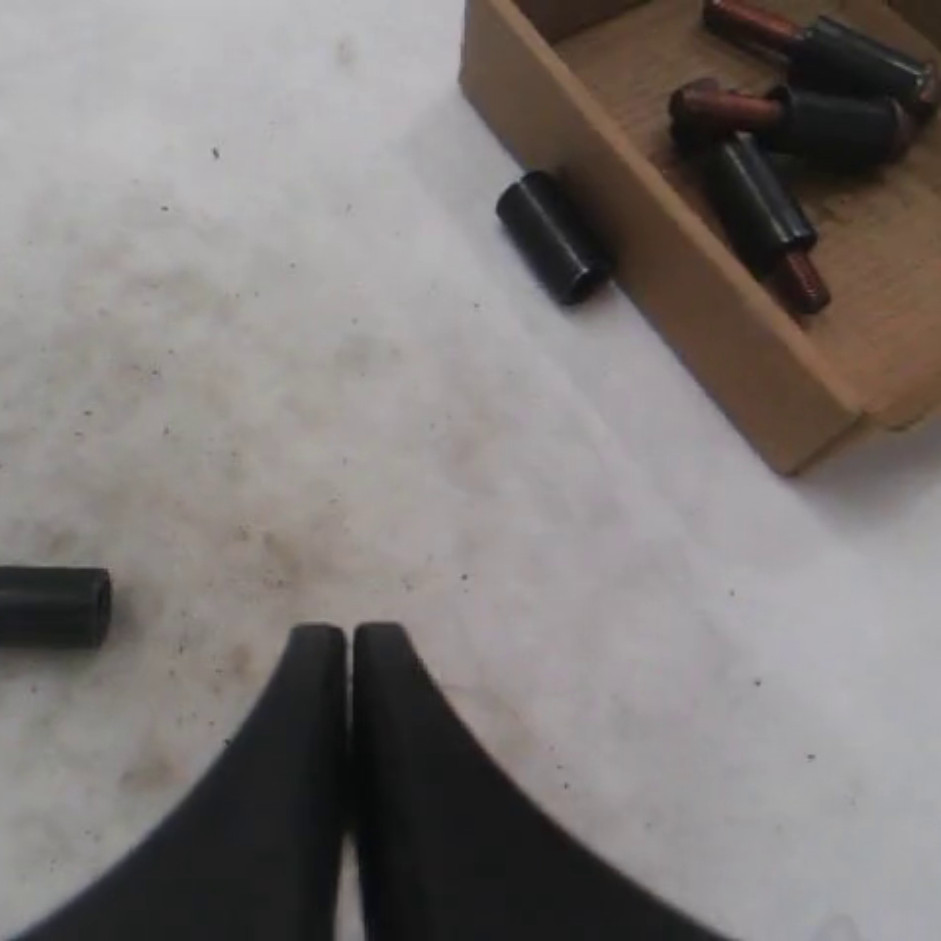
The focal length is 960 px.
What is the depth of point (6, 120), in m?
0.278
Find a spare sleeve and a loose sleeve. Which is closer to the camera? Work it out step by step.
Spare sleeve: at (551, 236), depth ~ 25.2 cm
Loose sleeve: at (24, 608), depth ~ 20.5 cm
Depths: 20.5 < 25.2
Closer to the camera: loose sleeve
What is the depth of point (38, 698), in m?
0.212
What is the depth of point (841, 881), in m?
0.204
